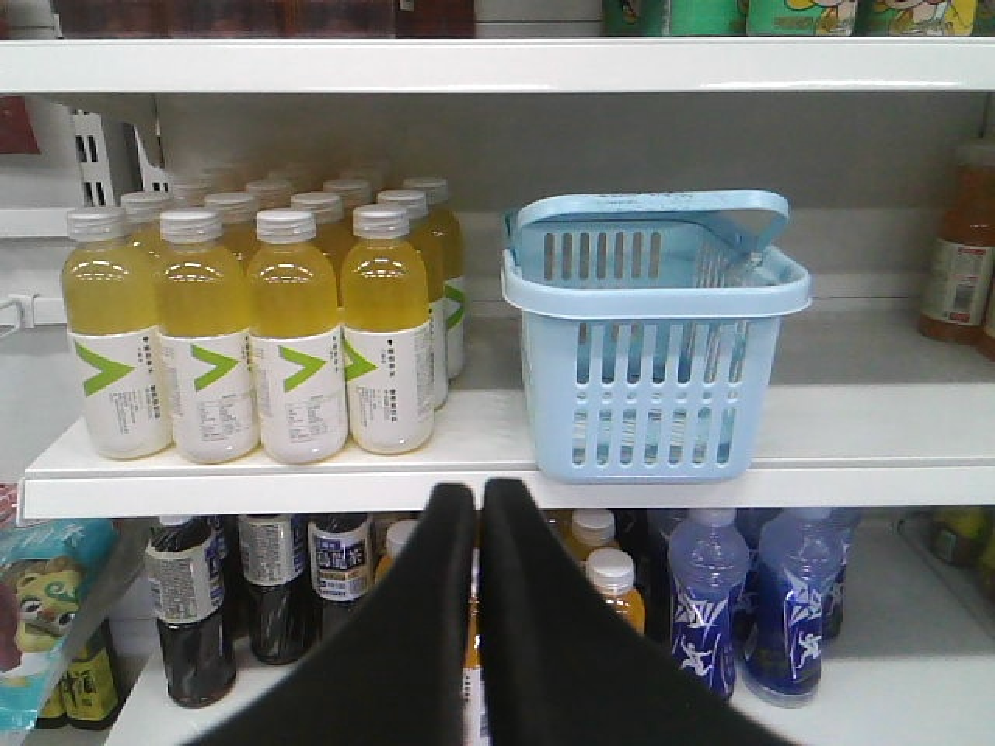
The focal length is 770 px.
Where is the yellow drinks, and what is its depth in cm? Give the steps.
Position in the image: (296, 325)
Endpoints: (283, 208), (306, 463)
Size in pixels = √((306 - 283)² + (463 - 208)²) = 256 px
Physical size ≈ 18.6 cm
Distance = focal length · physical size / size in pixels = 770 · 18.6 / 256 = 55.9 cm
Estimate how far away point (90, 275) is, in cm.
53.6
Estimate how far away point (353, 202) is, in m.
0.64
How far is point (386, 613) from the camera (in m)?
0.08
